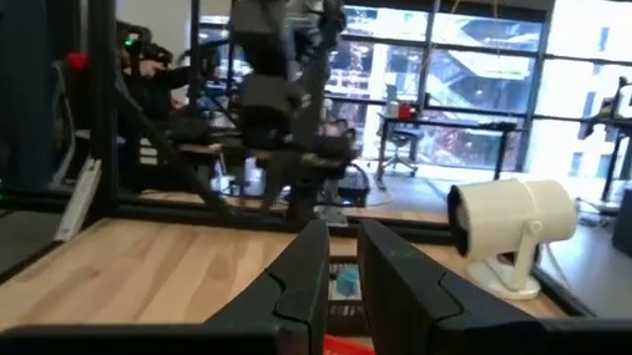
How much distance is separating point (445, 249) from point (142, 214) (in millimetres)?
549

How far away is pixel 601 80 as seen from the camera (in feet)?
13.86

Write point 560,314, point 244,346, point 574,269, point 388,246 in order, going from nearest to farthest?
1. point 244,346
2. point 388,246
3. point 560,314
4. point 574,269

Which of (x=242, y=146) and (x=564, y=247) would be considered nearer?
(x=242, y=146)

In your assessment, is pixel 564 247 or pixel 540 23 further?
pixel 540 23

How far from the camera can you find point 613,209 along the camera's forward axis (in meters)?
3.33

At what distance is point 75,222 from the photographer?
64.9 cm

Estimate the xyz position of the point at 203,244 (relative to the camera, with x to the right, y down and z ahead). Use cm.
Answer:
(-18.2, 10.8, 65.6)

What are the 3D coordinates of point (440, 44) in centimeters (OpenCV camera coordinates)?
(129.1, -138.6, 420.6)

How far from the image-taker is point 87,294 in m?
0.49

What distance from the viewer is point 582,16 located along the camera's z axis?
4130 millimetres

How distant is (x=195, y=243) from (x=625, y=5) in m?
5.14

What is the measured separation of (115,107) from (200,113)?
1445 millimetres

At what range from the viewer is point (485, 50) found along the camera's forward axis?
4204mm

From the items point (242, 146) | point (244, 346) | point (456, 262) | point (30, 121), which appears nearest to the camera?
point (244, 346)

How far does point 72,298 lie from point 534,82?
185.16 inches

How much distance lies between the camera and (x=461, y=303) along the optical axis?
0.06 meters

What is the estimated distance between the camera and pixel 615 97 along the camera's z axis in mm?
3384

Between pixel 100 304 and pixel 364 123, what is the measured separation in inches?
157.53

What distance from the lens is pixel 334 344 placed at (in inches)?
14.61

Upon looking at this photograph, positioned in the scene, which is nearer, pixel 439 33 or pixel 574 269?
pixel 574 269

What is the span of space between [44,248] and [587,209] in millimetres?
3881

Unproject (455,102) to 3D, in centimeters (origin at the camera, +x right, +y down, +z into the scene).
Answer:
(147.3, -79.3, 429.8)
